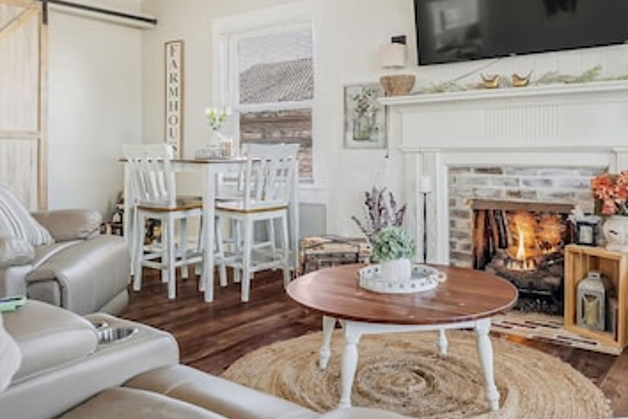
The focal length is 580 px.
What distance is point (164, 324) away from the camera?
3.44 m

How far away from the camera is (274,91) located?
5090mm

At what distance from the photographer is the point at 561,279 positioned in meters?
3.46

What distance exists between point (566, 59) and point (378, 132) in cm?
140

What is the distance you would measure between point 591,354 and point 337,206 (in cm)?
223

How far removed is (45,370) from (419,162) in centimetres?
301

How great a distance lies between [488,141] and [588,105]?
0.63 meters

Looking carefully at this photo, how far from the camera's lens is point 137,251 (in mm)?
4348

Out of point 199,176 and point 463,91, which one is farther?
point 199,176

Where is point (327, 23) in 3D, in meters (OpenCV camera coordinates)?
(0.11, -1.45, 4.48)

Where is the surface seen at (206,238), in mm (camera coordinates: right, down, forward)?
(-710, 187, 4004)

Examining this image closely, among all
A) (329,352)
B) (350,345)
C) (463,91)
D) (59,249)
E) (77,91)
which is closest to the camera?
(350,345)

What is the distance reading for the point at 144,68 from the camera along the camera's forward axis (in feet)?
19.7

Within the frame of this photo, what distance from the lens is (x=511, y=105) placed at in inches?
139

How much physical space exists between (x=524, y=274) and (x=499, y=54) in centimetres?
140

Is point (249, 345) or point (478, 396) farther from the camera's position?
point (249, 345)

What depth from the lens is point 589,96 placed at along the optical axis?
10.6 ft

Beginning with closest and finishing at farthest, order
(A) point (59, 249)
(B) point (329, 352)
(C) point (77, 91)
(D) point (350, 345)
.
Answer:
(D) point (350, 345) < (B) point (329, 352) < (A) point (59, 249) < (C) point (77, 91)

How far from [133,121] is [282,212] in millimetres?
2537

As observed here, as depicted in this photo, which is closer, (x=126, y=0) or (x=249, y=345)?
(x=249, y=345)

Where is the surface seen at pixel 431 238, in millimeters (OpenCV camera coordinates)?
(814, 195, 3986)

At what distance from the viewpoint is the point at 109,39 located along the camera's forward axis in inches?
225

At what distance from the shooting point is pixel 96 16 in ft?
18.1
